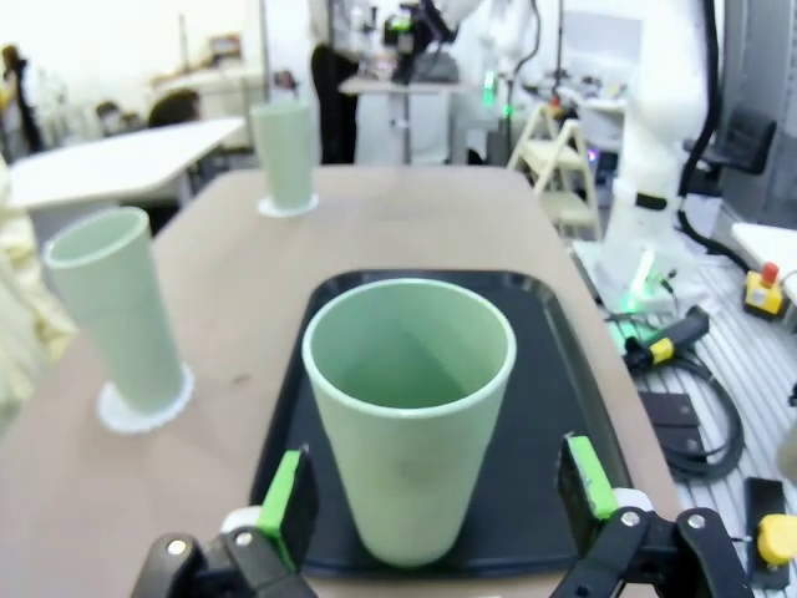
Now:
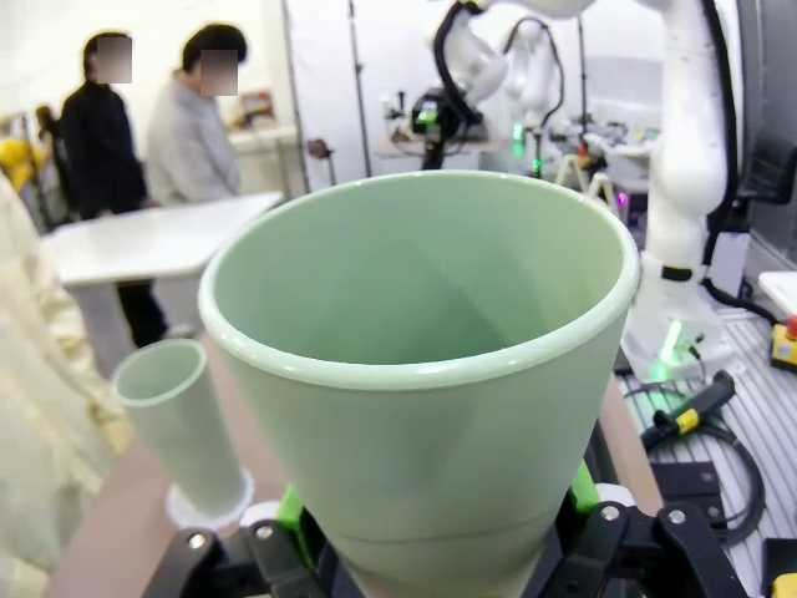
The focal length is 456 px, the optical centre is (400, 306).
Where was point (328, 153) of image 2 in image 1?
[294, 85]
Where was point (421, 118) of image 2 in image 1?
[393, 25]
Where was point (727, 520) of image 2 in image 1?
[707, 454]
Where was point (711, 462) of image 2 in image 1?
[686, 396]
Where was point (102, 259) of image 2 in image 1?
[59, 184]
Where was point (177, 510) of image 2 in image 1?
[110, 410]
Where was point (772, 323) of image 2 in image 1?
[745, 270]
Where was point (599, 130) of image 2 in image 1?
[572, 84]
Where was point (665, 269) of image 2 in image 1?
[639, 196]
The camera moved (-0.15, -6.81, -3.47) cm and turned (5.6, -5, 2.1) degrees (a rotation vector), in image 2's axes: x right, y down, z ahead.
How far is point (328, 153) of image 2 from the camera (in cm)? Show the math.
Same point in image 1: (294, 85)
Lens distortion: too large to triangulate
Depth by eye ≈ 162.4 cm
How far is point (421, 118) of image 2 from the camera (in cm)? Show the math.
Same point in image 1: (393, 25)
Lens distortion: too large to triangulate
Depth by eye ≈ 67.0 cm
